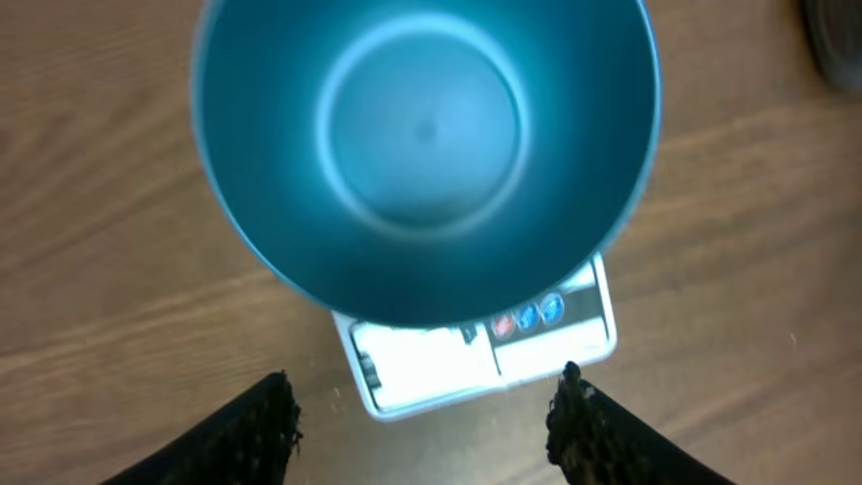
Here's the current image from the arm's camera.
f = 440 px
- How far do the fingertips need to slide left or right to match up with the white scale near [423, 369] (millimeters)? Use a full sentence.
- Lining my fingers up with the white scale takes a sideways move of 5 mm left.
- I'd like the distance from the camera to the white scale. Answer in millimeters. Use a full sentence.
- From the lens, the white scale is about 250 mm away.
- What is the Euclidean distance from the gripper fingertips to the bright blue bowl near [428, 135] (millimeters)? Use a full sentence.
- Measured from the fingertips, the bright blue bowl is 158 mm away.
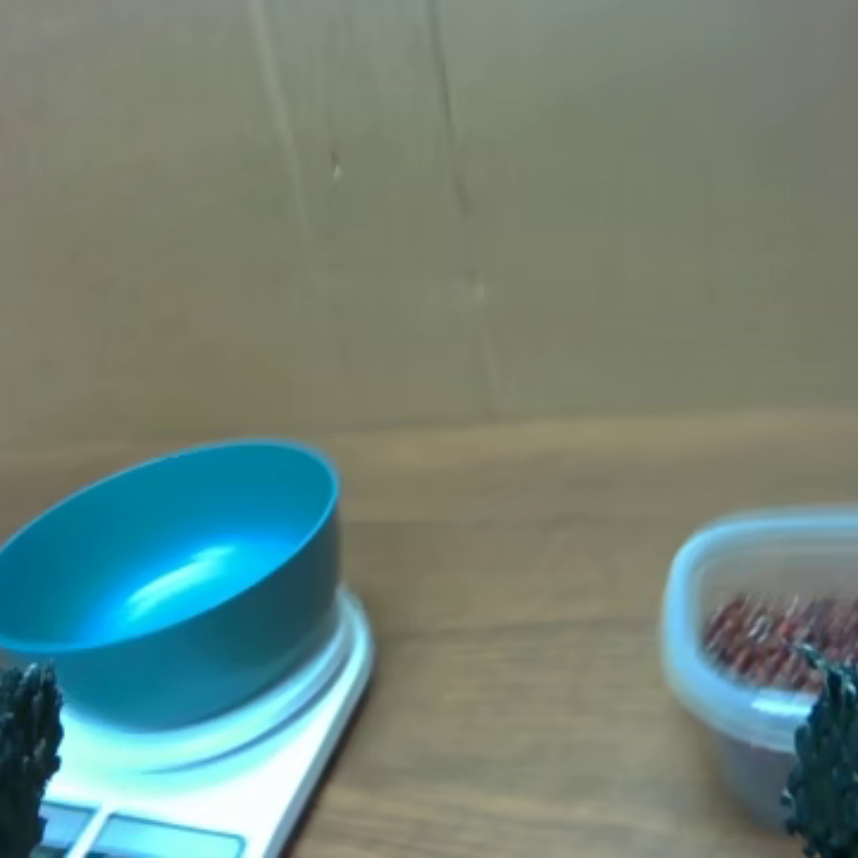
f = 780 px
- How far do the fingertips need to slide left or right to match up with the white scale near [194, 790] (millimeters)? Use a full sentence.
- Lining my fingers up with the white scale takes a sideways move of 101 mm left.
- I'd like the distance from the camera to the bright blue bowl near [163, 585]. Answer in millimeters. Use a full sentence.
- From the lens, the bright blue bowl is about 420 mm away.
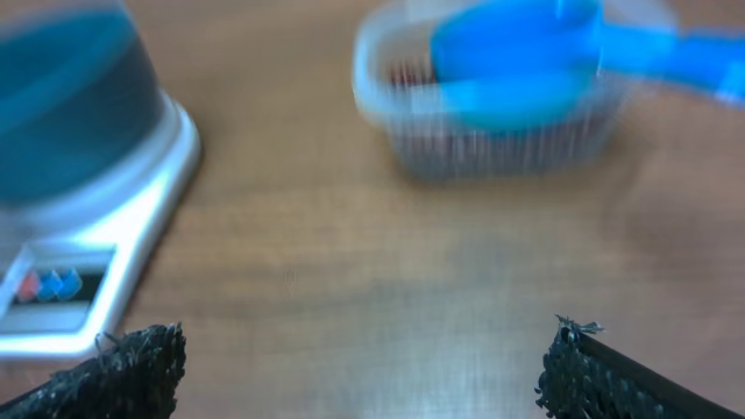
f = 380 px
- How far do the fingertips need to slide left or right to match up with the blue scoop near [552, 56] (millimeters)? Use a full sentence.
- Lining my fingers up with the blue scoop near [552, 56] takes a sideways move of 84 mm right.
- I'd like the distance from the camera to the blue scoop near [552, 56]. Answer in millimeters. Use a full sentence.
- From the lens, the blue scoop near [552, 56] is about 175 mm away.
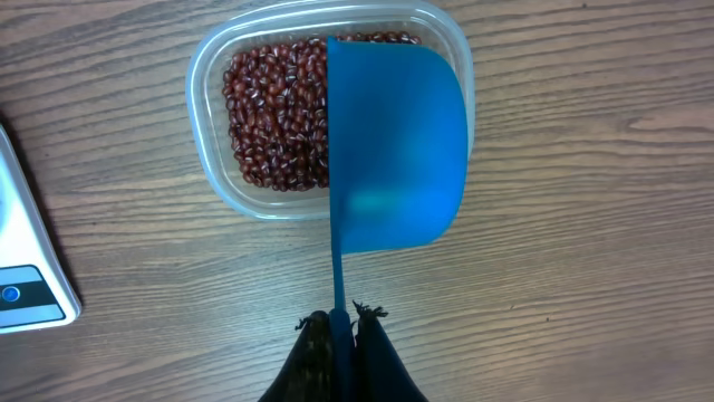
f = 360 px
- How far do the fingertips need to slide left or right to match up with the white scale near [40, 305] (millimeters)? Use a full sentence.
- Lining my fingers up with the white scale takes a sideways move of 247 mm left.
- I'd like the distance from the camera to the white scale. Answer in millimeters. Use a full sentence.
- From the lens, the white scale is about 282 mm away.
